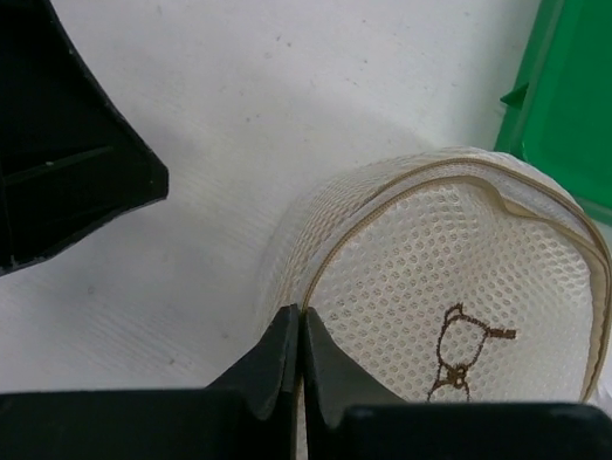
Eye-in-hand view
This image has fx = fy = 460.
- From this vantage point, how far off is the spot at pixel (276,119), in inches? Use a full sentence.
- From where the picture was taken, the spot at pixel (276,119) is about 11.9in away.
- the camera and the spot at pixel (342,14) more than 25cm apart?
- Yep
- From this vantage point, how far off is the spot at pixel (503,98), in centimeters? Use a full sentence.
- From where the picture was taken, the spot at pixel (503,98) is about 31.6cm away.
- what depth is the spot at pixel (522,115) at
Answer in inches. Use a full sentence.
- From the viewpoint of this photo, the spot at pixel (522,115) is 10.7in away.
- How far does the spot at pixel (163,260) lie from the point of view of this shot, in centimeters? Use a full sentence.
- The estimated depth of the spot at pixel (163,260) from the camera is 28.3cm.
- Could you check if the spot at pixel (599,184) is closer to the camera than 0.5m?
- Yep
